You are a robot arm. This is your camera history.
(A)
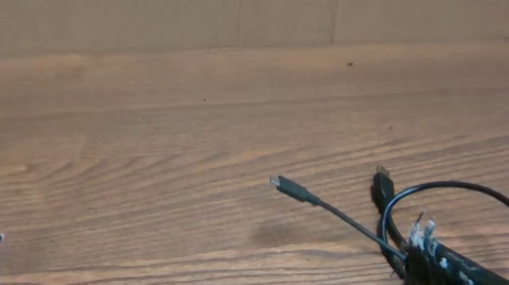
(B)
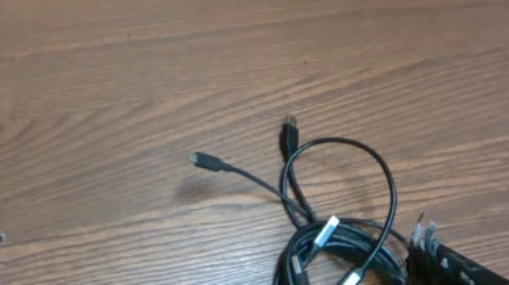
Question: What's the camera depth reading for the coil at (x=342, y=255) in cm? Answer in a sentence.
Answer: From the viewpoint of this photo, the coil at (x=342, y=255) is 36.9 centimeters away.

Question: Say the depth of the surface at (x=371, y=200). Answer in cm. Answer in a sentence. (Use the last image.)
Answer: The camera depth at the surface at (x=371, y=200) is 41.1 centimeters.

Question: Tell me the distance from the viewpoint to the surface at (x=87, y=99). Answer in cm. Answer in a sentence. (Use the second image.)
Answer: From the lens, the surface at (x=87, y=99) is about 41.2 centimeters away.

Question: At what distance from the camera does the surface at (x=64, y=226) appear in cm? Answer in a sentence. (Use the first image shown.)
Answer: Relative to the camera, the surface at (x=64, y=226) sits at a depth of 31.7 centimeters.

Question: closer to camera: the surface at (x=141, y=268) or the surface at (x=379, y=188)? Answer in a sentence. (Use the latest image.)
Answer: Comparing the surface at (x=141, y=268) and the surface at (x=379, y=188), the smaller distance from the camera belongs to the surface at (x=141, y=268).

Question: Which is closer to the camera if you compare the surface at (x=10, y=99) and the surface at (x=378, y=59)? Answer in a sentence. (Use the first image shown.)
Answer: Looking at the surface at (x=10, y=99) and the surface at (x=378, y=59), the camera sits closer to the surface at (x=10, y=99).

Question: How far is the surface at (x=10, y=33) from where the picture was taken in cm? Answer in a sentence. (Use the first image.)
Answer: The distance from the camera to the surface at (x=10, y=33) is 53.7 centimeters.

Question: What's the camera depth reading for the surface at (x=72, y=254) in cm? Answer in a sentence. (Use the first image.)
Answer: Judging by eye, the surface at (x=72, y=254) is 29.8 centimeters from the camera.

